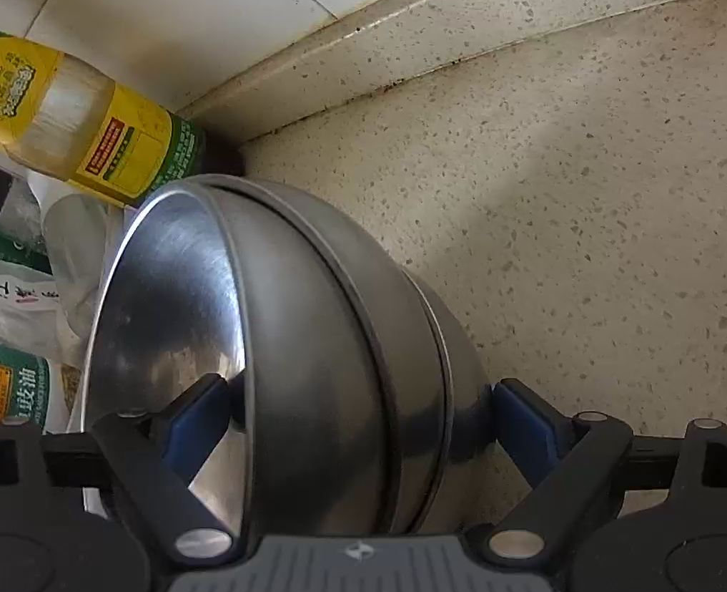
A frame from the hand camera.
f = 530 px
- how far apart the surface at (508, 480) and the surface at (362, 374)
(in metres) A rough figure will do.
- Estimated: 0.08 metres.
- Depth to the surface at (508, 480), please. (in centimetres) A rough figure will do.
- 15 centimetres from the camera.
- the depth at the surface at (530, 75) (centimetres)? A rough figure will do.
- About 20 centimetres.
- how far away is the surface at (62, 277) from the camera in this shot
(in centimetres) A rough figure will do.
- Somewhere near 32 centimetres.
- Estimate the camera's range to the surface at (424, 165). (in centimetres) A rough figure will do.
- Approximately 23 centimetres.
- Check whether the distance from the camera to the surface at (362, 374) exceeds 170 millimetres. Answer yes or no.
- No
